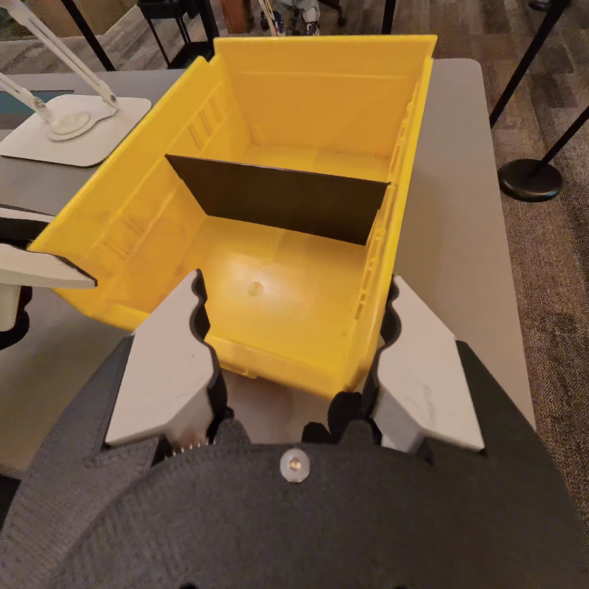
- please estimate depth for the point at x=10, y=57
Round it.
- Roughly 245 centimetres from the viewpoint.
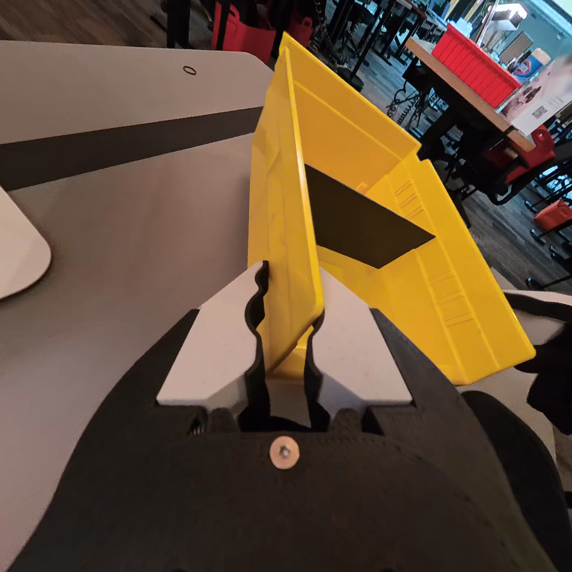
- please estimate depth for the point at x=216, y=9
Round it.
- Roughly 177 centimetres from the viewpoint.
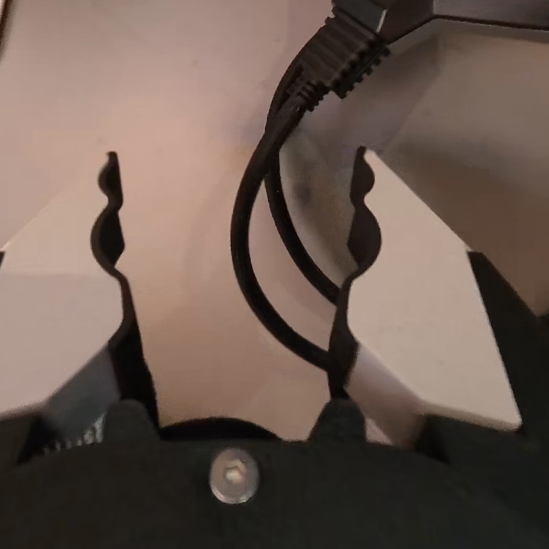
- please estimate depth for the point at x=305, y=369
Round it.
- Roughly 22 centimetres from the viewpoint.
